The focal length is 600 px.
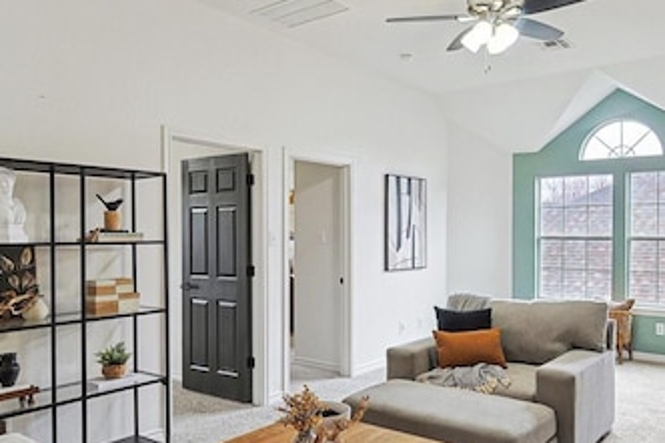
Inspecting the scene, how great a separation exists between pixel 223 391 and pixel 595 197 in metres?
4.29

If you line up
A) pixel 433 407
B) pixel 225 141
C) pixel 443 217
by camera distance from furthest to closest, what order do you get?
1. pixel 443 217
2. pixel 225 141
3. pixel 433 407

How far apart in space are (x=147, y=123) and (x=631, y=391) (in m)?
4.24

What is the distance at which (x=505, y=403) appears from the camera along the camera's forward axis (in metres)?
3.06

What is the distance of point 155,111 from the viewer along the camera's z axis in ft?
13.0

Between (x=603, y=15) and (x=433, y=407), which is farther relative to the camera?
(x=603, y=15)

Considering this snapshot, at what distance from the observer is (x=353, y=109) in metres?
5.54

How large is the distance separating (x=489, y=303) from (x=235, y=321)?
200cm

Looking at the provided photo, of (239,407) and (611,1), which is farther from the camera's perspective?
(239,407)

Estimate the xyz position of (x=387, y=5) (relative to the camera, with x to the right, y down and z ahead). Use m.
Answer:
(0.39, -1.47, 4.14)

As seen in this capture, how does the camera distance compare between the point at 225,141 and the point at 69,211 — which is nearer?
the point at 69,211

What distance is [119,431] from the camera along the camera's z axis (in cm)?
375

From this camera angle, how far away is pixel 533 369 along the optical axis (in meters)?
3.76

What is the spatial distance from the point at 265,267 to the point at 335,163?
3.98 feet

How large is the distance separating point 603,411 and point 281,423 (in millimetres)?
2141

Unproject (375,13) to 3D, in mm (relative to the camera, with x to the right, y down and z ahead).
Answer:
(318, -1470, 4295)

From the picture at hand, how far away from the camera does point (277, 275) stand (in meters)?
4.84

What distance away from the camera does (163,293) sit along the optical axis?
3.97 meters

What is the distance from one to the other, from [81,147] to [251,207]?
1.42 metres

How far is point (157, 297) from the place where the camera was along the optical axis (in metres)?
3.99

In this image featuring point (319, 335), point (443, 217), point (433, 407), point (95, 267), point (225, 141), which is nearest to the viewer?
point (433, 407)

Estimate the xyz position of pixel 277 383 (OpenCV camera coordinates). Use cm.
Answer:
(-42, 129, 478)

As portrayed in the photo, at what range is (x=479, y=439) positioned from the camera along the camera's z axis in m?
2.75
